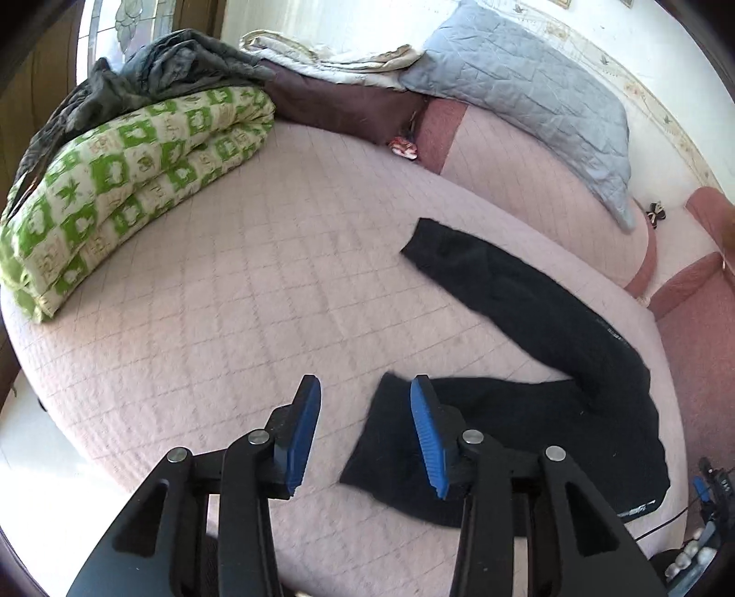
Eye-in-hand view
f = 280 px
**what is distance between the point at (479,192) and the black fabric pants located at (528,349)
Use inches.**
17 in

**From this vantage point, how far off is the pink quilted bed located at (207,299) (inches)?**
9 in

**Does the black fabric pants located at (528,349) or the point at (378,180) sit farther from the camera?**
the point at (378,180)

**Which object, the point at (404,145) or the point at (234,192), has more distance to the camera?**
the point at (404,145)

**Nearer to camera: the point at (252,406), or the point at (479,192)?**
the point at (252,406)

